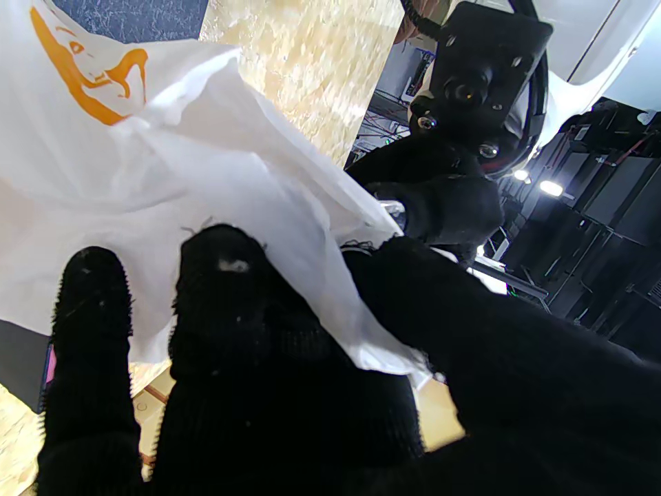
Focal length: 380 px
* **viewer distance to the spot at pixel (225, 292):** 3 in.
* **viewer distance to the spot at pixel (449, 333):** 3 in.
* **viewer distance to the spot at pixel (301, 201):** 4 in.
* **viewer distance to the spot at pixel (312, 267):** 4 in.
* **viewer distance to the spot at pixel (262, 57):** 16 in.
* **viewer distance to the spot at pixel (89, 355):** 4 in.
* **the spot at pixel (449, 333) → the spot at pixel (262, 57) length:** 16 in.
